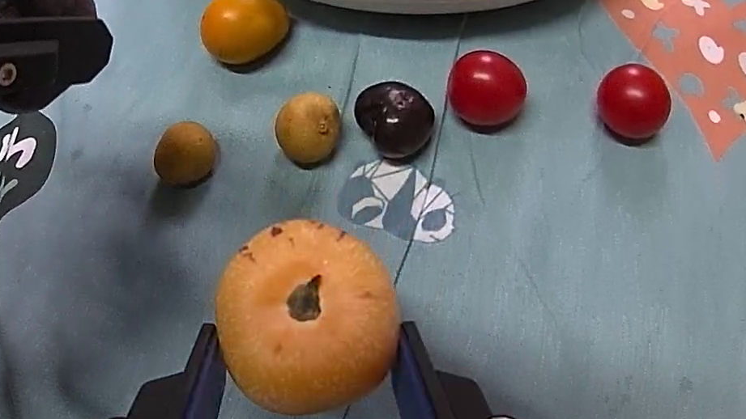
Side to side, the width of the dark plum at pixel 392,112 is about 2.7 centimetres.
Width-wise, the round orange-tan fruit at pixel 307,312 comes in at 4.1 centimetres.
